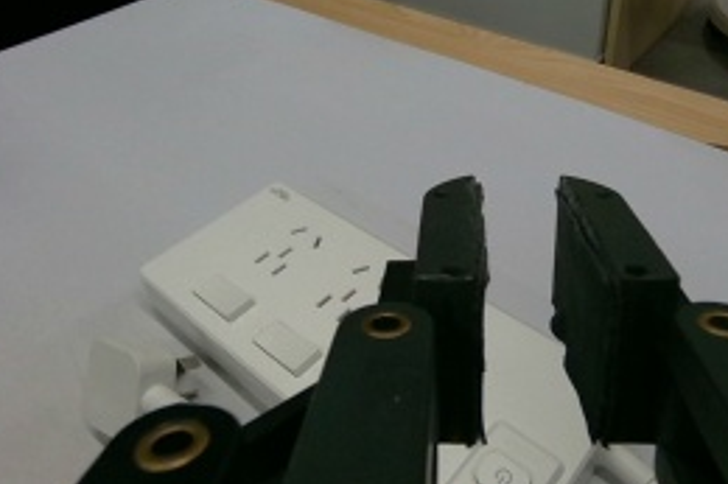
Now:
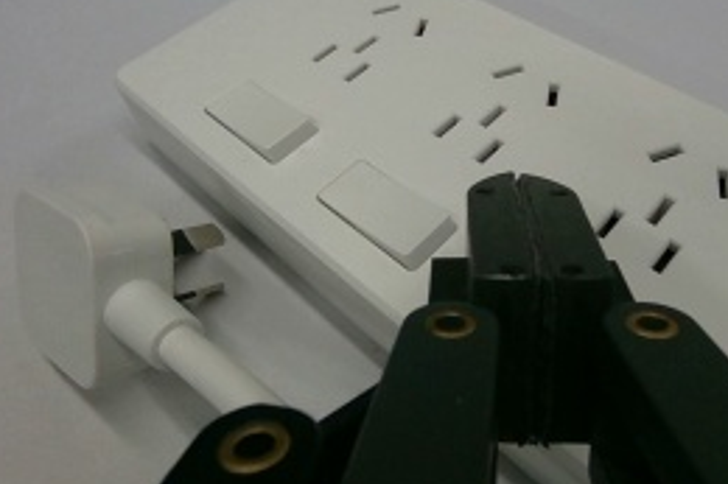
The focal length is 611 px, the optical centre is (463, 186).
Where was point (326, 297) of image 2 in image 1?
[255, 397]
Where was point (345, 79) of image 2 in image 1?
[272, 273]
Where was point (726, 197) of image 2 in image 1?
hidden
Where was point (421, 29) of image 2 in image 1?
[317, 243]
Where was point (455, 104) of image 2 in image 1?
[330, 289]
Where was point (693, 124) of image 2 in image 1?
hidden
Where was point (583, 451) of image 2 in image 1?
on the gripper
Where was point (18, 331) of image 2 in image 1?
[75, 421]
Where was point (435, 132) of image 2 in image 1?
[317, 305]
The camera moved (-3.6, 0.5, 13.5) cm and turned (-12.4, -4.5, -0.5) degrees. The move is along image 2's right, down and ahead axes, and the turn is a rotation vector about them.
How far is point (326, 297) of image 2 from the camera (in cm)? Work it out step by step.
Match in image 1: (255, 397)
Lens distortion: small
Corrected for the turn = (255, 397) rotated by (12.4, 4.5, 0.5) degrees = (315, 253)
Parallax in y = 253 - 297 = -44 px
Pixels from centre = 253 - 186 = 67 px
Depth = (focal length * move down - pixels from centre * move ahead) / parallax = (611 * 0.5 - 67 * 13.5) / (-44) = (305.5 - 904.5) / (-44) = -599 / (-44) = 13.6 cm
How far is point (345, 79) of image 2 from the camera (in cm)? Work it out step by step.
Match in image 1: (272, 273)
Lens distortion: small
Corrected for the turn = (272, 273) rotated by (12.4, 4.5, 0.5) degrees = (325, 138)
Parallax in y = 138 - 79 = 59 px
Pixels from centre = 138 - 186 = -48 px
Depth = (focal length * move down - pixels from centre * move ahead) / parallax = (611 * 0.5 - (-48) * 13.5) / 59 = (305.5 - (-648)) / 59 = 953.5 / 59 = 16.2 cm
